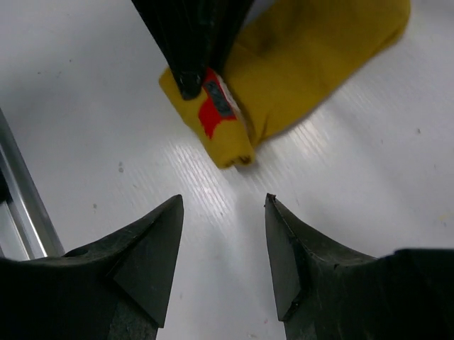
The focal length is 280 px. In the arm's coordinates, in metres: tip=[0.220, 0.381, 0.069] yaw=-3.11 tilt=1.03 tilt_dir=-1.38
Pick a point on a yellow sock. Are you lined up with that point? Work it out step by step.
Yellow sock: pixel (291, 57)
Going straight down, the gripper lands at: (246, 204)
Error right in the image ~ 0.036 m
Error up in the image ~ 0.105 m
Image right, in the arm's axes = (cos(yaw), sin(yaw)) = (cos(-3.11), sin(-3.11)) = (-1.000, -0.032)
Image up, in the arm's axes = (-sin(yaw), cos(yaw)) = (0.032, -1.000)
Move = error right * image right + error up * image up = 0.036 * (-1.000, -0.032) + 0.105 * (0.032, -1.000) = (-0.033, -0.106) m
Target = tip + move = (0.220, 0.381) + (-0.033, -0.106) = (0.187, 0.275) m
Distance to move = sqrt((-0.033)**2 + (-0.106)**2) = 0.111 m
Lined up (within 0.02 m)? 0.111 >= 0.02, so no
